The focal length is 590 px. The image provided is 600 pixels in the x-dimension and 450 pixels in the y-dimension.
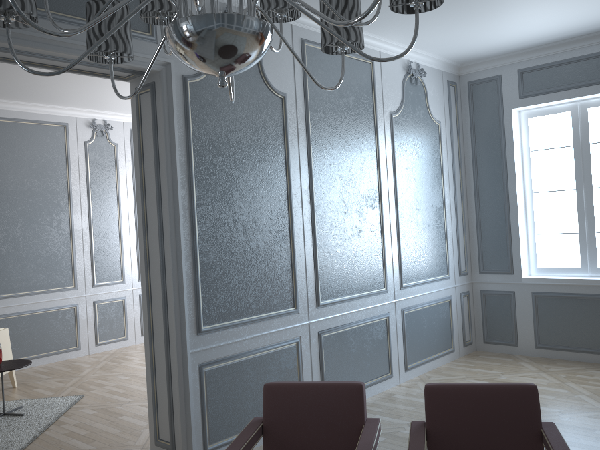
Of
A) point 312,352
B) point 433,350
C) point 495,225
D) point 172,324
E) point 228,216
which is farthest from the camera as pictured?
point 495,225

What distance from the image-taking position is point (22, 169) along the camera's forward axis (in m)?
6.22

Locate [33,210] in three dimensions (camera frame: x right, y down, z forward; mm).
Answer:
(-2802, -152, 6281)

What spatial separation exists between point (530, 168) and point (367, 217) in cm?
193

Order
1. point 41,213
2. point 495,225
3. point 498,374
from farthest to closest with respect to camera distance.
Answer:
point 41,213
point 495,225
point 498,374

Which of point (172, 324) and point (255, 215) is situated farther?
point (255, 215)

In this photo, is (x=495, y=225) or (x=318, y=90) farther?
(x=495, y=225)

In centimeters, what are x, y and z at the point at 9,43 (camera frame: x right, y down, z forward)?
(-61, -38, 125)

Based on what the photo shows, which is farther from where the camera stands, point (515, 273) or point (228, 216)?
point (515, 273)

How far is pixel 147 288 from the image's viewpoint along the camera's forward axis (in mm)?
3346

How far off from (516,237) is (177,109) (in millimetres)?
3481

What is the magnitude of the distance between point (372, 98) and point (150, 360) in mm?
2569

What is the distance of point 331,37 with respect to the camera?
1.55m

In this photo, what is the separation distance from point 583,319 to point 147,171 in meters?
3.84

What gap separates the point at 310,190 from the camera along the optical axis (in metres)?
4.02

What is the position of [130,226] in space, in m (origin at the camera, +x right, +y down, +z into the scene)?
(-2.02, 0.01, 7.12)

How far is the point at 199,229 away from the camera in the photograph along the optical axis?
131 inches

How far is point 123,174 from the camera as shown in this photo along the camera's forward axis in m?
7.07

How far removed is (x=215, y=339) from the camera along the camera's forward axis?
338 cm

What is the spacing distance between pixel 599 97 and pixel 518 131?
73 cm

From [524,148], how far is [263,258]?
306 cm

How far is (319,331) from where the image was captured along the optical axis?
13.3ft

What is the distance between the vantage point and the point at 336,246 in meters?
4.20
